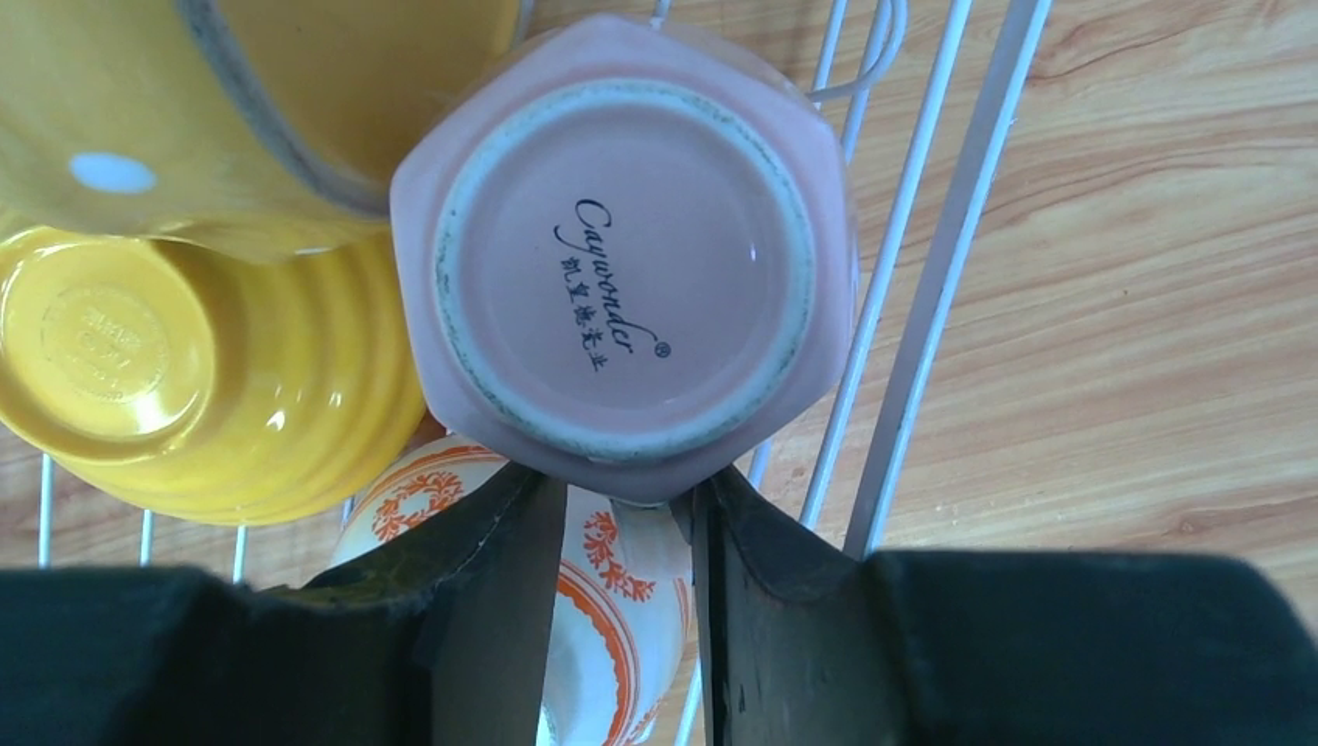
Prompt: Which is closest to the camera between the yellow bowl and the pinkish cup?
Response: Going with the pinkish cup.

